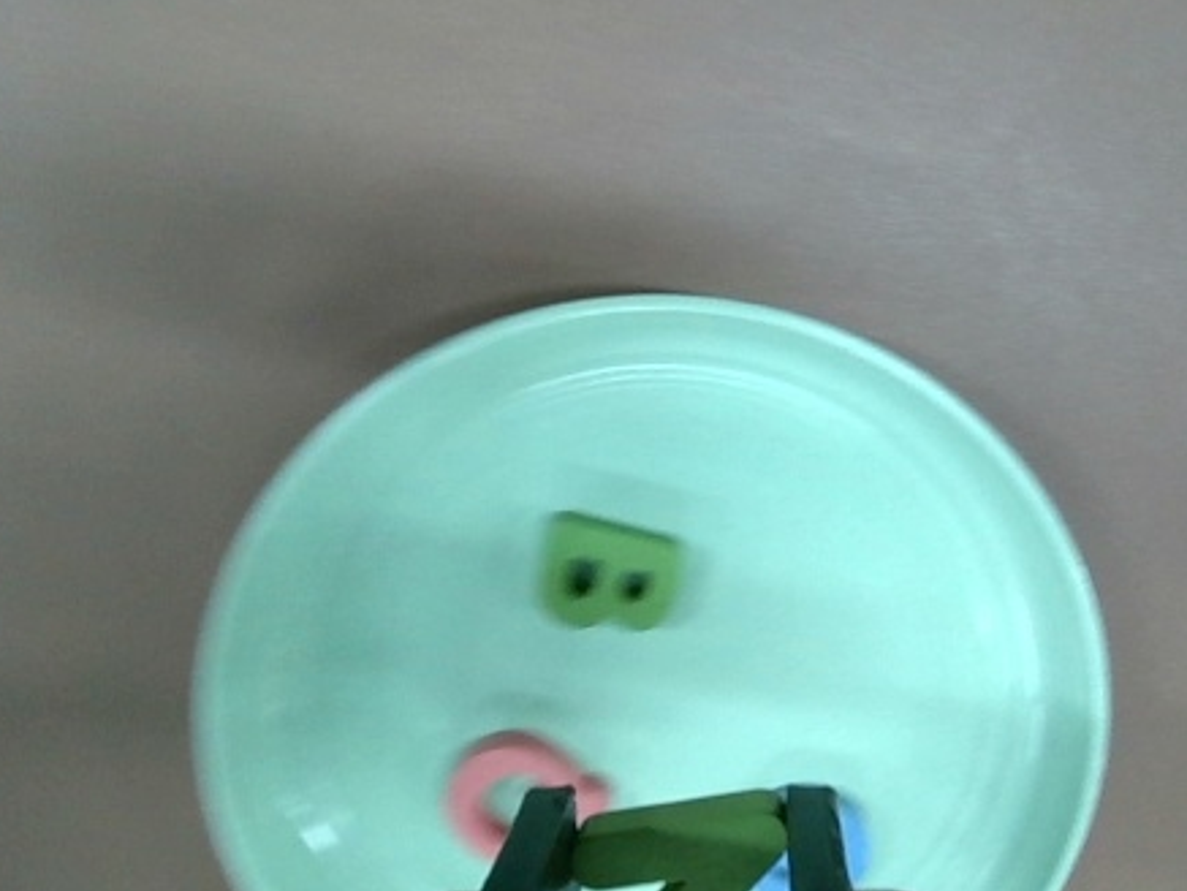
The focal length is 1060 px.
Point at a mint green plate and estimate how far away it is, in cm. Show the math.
Position in the image: (884, 634)
Endpoints: (202, 641), (1098, 618)
Span in the image = √((1098 - 202)² + (641 - 618)²) = 896 px
Real span ≈ 19.0 cm
Depth = focal length · real span / span in the image = 1060 · 19.0 / 896 = 22.5 cm
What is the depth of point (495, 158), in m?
0.224
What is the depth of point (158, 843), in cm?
25.5
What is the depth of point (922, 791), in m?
0.256
